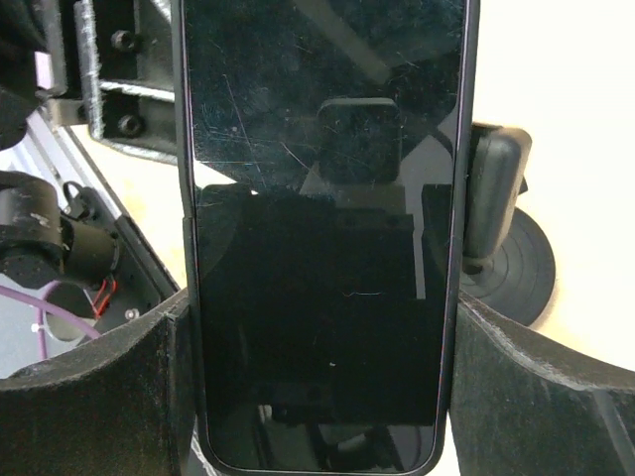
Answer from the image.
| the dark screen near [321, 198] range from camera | 110 mm |
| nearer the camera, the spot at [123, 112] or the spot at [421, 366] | the spot at [421, 366] |
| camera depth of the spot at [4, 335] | 521 mm |
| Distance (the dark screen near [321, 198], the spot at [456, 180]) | 34 mm |
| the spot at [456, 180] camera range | 106 mm |
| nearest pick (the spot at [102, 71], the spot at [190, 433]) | the spot at [190, 433] |
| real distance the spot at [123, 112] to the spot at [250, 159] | 83 mm |
